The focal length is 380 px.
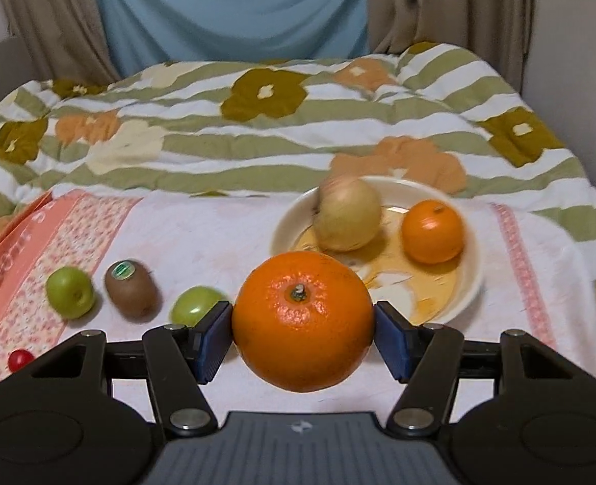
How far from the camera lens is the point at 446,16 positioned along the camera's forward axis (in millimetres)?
1057

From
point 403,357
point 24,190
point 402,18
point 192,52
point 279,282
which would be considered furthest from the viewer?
point 192,52

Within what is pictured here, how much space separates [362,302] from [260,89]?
1001mm

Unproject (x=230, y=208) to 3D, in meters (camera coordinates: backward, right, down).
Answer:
(-0.444, -0.080, -0.040)

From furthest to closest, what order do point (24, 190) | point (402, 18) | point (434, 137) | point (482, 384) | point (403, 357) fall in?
point (402, 18) > point (24, 190) > point (434, 137) > point (482, 384) > point (403, 357)

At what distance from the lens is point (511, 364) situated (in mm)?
74

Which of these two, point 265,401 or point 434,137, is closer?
point 265,401

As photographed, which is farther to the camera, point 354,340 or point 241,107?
point 241,107

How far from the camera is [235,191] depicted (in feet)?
2.55

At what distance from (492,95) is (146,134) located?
98.4 centimetres

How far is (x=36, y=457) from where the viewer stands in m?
0.04

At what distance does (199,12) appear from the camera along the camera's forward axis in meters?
1.34

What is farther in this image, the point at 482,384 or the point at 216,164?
the point at 216,164

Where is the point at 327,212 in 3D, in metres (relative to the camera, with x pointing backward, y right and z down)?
(-0.332, 0.026, -0.026)

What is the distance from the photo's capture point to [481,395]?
249 mm

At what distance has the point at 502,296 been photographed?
316 mm

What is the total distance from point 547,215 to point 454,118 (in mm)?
351

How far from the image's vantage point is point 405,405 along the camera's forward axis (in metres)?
0.06

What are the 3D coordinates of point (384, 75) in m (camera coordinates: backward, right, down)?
(-1.116, 0.277, -0.530)

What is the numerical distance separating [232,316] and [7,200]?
1.06m

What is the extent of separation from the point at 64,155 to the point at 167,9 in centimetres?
82.4

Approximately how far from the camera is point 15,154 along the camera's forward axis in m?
0.90

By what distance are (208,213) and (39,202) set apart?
0.962 ft
